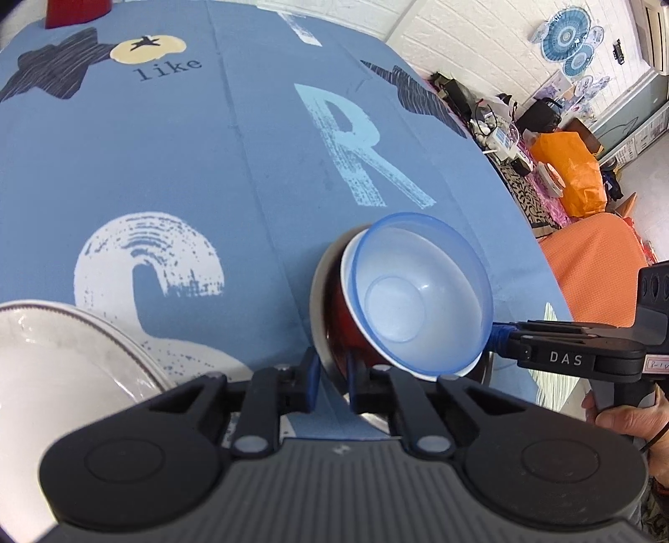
Q: What's the depth to the point at x=564, y=336?
A: Around 16.1 centimetres.
Q: What's the camera's distance to the point at x=218, y=356?
A: Around 16.9 centimetres.
Q: Which is the far one, the point at x=558, y=140 or the point at x=263, y=280?
A: The point at x=558, y=140.
Q: If I drew a straight line from the point at x=259, y=105 to the point at x=564, y=336, how long would it be?
A: Around 34.2 centimetres.
Q: From the camera's point of view, which is nearer: the point at x=372, y=348 or the point at x=259, y=105?
A: The point at x=372, y=348.
Q: What's the depth to the point at x=401, y=275?
A: Around 19.5 centimetres.
Q: The point at x=218, y=356 to the point at x=263, y=280, how far?
A: Around 6.1 centimetres.
